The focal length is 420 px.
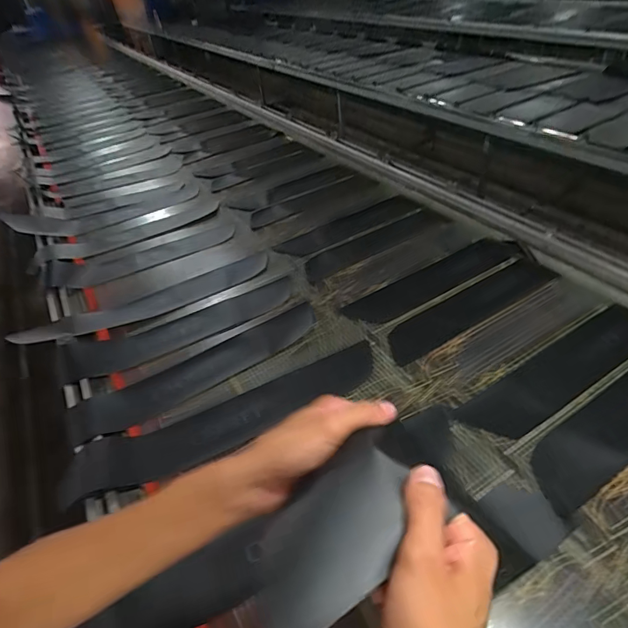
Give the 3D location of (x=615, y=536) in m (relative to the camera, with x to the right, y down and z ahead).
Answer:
(0.459, 0.339, 0.640)

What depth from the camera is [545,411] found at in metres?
0.813

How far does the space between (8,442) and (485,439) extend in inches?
76.57

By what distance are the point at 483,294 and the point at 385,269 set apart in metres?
0.272

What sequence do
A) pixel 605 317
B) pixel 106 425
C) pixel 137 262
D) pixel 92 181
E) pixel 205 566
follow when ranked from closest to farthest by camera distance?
pixel 205 566
pixel 106 425
pixel 605 317
pixel 137 262
pixel 92 181

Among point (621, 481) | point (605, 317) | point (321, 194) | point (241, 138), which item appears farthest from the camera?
point (241, 138)

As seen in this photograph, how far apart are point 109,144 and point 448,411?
6.912 feet

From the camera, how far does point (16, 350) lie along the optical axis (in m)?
1.830

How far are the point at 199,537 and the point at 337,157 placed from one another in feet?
5.613

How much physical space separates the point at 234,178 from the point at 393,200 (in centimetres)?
66.0

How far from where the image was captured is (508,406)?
824 mm

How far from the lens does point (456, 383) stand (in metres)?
0.883

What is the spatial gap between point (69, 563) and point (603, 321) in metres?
1.094

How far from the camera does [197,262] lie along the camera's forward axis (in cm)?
130.8

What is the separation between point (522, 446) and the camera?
761mm

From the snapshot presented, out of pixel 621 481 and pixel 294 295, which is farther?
pixel 294 295

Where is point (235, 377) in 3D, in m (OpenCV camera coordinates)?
(-0.176, 0.142, 0.938)

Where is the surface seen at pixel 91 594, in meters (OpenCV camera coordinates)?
(-0.169, 0.213, 0.320)

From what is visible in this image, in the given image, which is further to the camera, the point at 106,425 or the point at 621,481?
the point at 106,425

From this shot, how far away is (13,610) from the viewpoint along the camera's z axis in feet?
1.009

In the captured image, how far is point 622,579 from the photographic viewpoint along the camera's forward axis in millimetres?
597

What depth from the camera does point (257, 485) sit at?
0.303 m

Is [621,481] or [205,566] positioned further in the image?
[621,481]
